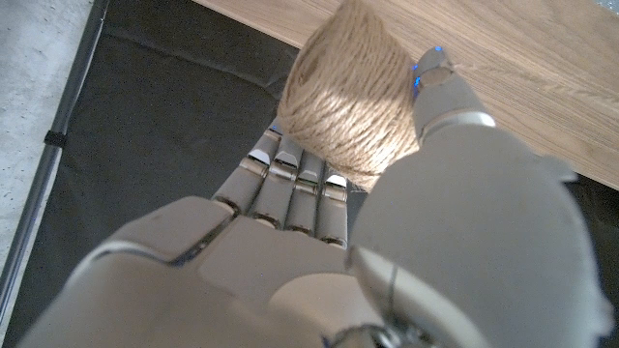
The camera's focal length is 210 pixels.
Report the depth value at the spool located at (348, 92).
The camera is 9.9 centimetres from the spool located at (348, 92).

Point (146, 173) and point (398, 204): which one is nearer to the camera?
Pretty sure it's point (398, 204).

How far from the camera would you say point (69, 28) is?
Roughly 45.0 centimetres.

What's the z-distance of point (208, 246) from the camera?
It's about 6.3 centimetres away.

Camera-to-point (61, 74) range?
About 43.8 centimetres.

Tell me the distance between the camera and point (175, 95).
Roughly 43.9 centimetres.

